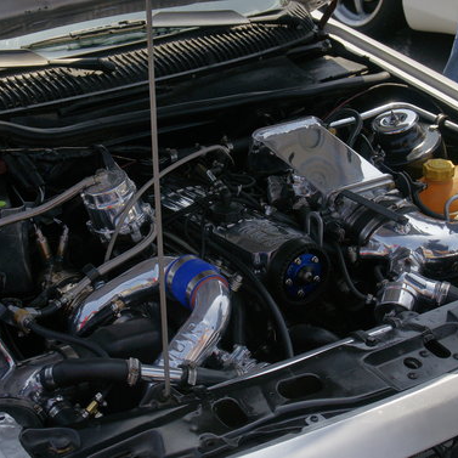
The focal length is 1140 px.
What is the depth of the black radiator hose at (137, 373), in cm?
197.4
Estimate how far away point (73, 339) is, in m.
2.072
